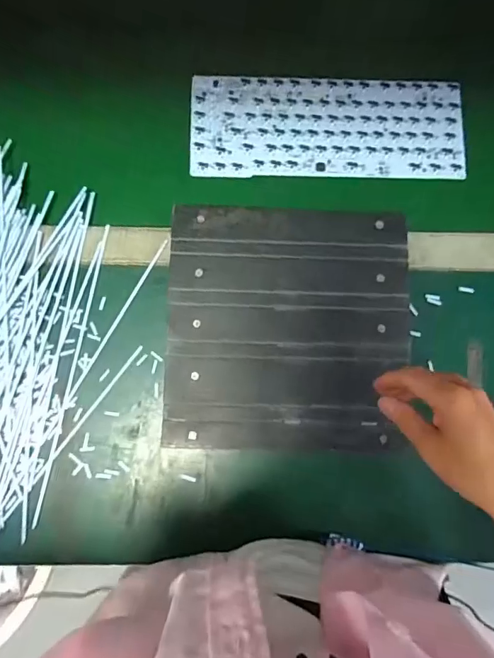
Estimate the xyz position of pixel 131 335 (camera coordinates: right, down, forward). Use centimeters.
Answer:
(-11.9, 0.6, 45.9)

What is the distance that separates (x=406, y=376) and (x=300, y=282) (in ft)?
0.589

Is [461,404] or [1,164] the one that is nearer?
[461,404]

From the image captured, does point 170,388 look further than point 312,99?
No

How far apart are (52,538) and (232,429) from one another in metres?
0.203

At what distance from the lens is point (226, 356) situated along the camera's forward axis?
1.472 ft

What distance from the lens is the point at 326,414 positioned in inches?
17.15

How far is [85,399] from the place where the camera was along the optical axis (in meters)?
0.447

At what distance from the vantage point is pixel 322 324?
0.448m

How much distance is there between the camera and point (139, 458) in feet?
1.454

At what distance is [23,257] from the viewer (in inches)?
18.22

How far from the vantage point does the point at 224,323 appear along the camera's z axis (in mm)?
450

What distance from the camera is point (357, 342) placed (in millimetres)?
447

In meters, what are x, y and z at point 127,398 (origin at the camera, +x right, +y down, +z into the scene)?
(-0.122, 0.071, 0.450)

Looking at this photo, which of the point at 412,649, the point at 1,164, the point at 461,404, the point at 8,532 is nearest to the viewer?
the point at 412,649

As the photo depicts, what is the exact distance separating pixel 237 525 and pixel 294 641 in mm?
219

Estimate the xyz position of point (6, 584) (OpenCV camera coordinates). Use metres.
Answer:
(-0.384, 0.406, 0.703)

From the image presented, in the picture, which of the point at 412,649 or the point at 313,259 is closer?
the point at 412,649

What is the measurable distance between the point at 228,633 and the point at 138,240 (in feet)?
1.210

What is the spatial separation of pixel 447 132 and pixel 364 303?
0.238m

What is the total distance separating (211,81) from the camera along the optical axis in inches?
20.22

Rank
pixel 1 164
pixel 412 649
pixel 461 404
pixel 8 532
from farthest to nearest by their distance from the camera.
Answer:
pixel 1 164, pixel 8 532, pixel 461 404, pixel 412 649

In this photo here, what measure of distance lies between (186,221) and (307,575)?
1.118 ft
